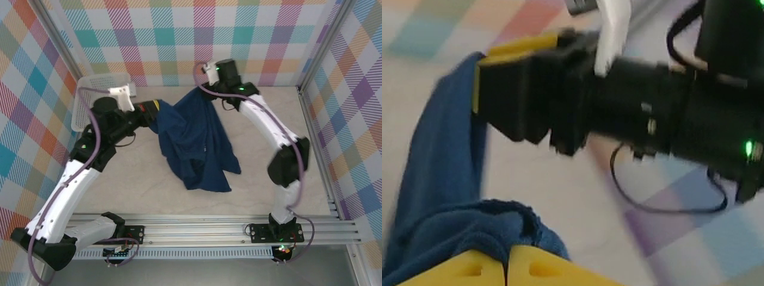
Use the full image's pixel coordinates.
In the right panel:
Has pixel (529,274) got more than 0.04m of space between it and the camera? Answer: yes
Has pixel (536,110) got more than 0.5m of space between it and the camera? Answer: no
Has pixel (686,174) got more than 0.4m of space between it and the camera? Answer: yes
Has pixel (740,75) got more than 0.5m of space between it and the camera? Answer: no
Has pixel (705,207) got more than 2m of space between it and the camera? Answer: no
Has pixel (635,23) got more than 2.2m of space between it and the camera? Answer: no
